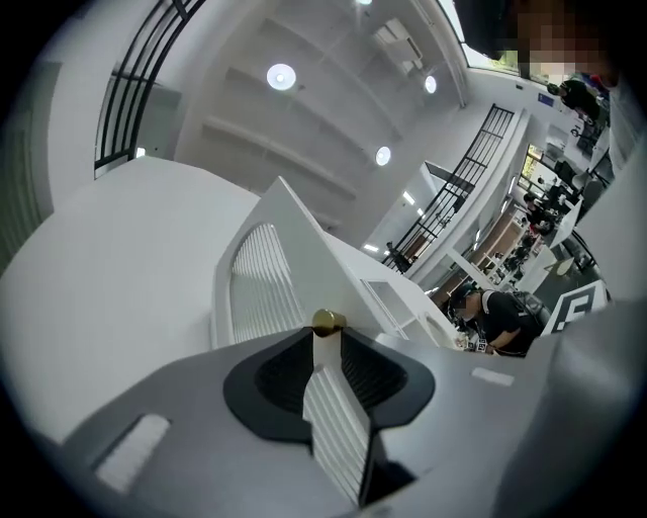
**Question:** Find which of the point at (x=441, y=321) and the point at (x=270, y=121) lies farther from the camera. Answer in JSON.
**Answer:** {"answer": "point at (x=270, y=121)"}

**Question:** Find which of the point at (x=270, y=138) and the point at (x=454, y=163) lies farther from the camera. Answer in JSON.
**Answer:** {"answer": "point at (x=454, y=163)"}

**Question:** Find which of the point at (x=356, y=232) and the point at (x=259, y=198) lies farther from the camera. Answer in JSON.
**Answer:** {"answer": "point at (x=356, y=232)"}

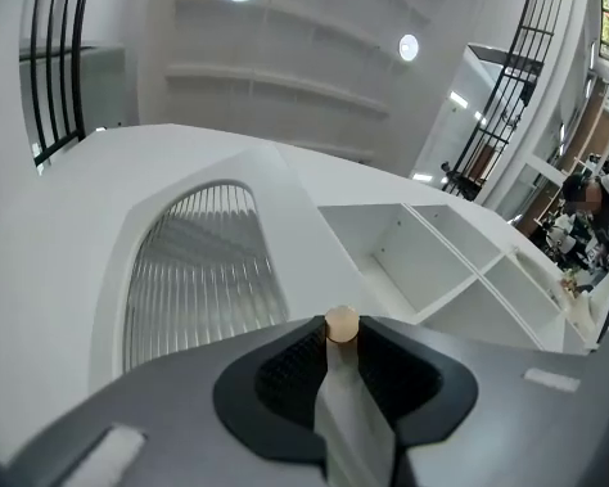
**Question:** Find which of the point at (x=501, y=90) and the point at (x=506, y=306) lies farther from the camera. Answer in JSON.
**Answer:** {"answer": "point at (x=501, y=90)"}

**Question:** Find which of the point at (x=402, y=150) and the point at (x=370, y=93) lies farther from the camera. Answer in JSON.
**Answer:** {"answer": "point at (x=402, y=150)"}

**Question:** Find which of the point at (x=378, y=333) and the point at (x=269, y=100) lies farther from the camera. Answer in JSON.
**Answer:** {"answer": "point at (x=269, y=100)"}

